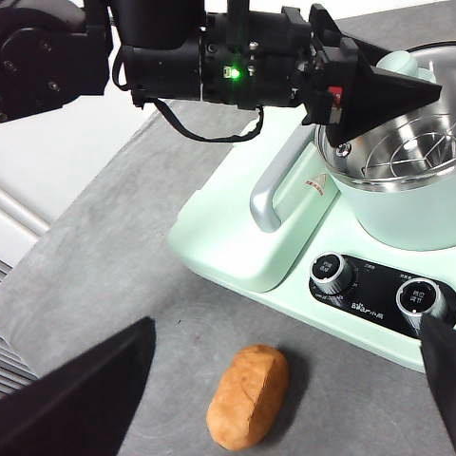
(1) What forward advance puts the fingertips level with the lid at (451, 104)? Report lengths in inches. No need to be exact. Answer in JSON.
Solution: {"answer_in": 10}
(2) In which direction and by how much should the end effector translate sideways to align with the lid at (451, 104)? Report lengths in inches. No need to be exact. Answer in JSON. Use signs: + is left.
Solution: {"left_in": -5}
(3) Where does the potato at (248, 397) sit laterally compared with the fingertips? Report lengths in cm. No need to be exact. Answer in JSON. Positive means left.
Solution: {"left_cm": 3}
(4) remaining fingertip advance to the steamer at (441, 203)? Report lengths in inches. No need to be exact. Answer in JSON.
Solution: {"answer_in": 8}
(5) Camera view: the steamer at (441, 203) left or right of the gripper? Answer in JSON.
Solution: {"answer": "right"}
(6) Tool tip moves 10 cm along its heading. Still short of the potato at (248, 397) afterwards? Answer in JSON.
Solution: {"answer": true}
